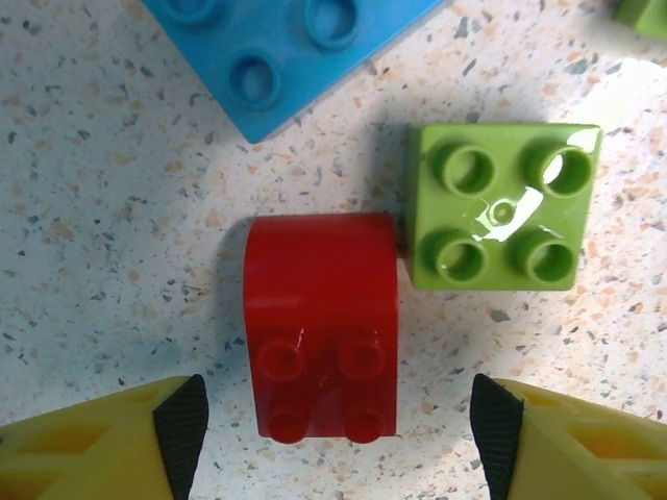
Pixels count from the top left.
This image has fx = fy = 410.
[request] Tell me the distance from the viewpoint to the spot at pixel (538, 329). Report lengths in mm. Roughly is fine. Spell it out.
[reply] one hundred three millimetres
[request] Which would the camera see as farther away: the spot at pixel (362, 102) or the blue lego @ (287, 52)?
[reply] the spot at pixel (362, 102)
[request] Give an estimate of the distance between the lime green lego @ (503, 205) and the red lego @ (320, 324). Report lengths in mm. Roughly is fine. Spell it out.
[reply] forty-two millimetres
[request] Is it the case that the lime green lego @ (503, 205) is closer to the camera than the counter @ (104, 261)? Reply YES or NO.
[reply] YES
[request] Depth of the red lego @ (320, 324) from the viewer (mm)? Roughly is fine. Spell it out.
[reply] eighty-two millimetres
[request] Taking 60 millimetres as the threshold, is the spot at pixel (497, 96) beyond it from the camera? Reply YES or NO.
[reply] YES
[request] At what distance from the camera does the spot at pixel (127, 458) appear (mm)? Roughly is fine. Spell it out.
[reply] sixty-one millimetres
